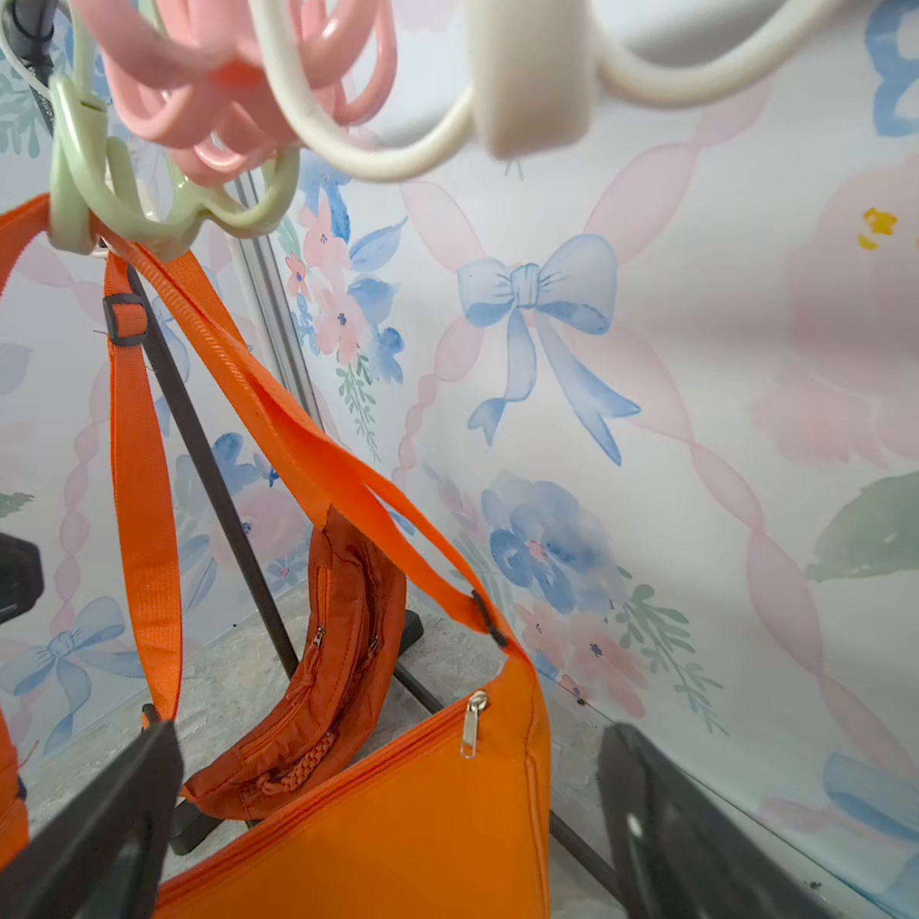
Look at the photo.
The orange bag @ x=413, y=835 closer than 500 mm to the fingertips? Yes
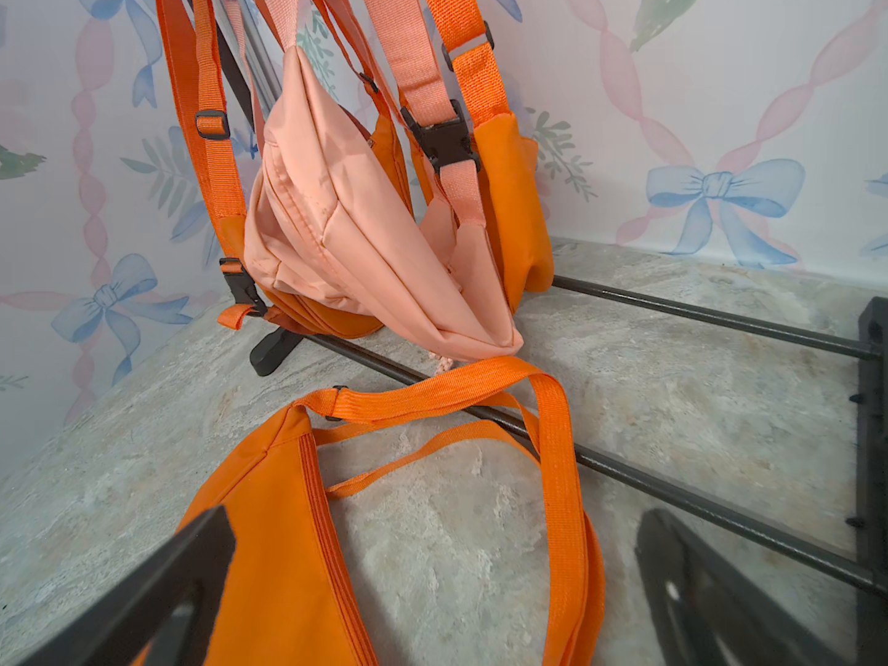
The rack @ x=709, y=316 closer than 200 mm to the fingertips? No
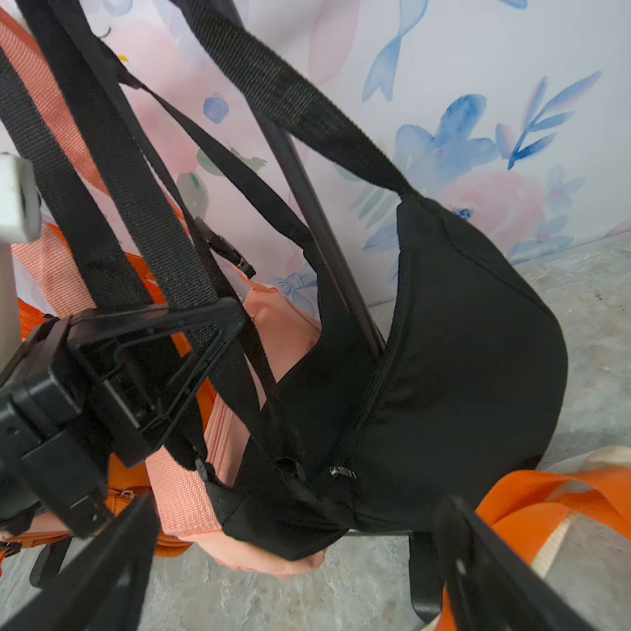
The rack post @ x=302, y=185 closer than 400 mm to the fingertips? Yes
